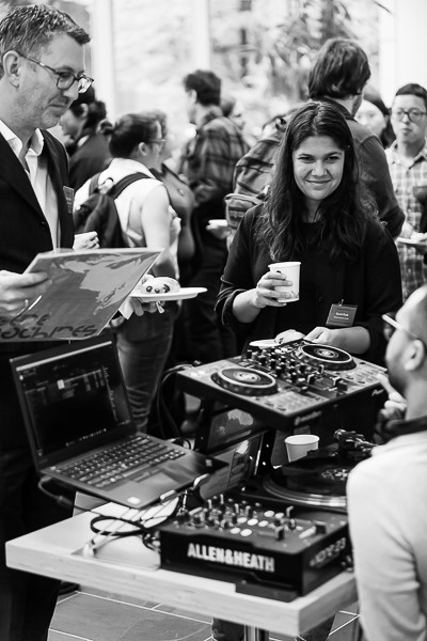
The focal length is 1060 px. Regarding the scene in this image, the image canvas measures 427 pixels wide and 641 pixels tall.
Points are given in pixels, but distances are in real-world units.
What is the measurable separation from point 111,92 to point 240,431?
6.61 meters

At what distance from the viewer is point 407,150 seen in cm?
571

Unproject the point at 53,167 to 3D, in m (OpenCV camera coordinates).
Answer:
(-0.40, -0.39, 2.68)

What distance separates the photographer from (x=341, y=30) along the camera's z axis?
8.59 meters

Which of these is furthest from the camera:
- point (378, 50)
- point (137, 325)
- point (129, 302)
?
point (378, 50)

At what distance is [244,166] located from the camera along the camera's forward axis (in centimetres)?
420

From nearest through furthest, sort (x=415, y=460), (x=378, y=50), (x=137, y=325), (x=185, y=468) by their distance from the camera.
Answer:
(x=415, y=460) < (x=185, y=468) < (x=137, y=325) < (x=378, y=50)

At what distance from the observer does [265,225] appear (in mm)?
3051

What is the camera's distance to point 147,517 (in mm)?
2191

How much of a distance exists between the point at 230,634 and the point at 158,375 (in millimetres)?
2087

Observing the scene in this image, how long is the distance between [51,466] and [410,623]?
789 mm

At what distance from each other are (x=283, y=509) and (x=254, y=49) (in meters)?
7.61

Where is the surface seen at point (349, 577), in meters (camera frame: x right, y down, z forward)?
(0.24, 0.46, 1.88)

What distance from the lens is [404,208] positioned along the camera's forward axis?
554cm

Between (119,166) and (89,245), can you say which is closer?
(89,245)

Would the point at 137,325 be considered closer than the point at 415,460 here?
No

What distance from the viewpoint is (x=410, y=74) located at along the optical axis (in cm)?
827

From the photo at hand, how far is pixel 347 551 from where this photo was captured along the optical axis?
1917mm

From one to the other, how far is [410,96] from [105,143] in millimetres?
1679

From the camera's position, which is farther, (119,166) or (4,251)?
(119,166)

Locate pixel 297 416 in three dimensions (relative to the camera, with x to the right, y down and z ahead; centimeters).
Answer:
(16, 18, 200)

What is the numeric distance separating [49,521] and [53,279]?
0.76 metres

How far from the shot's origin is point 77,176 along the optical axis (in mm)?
5566
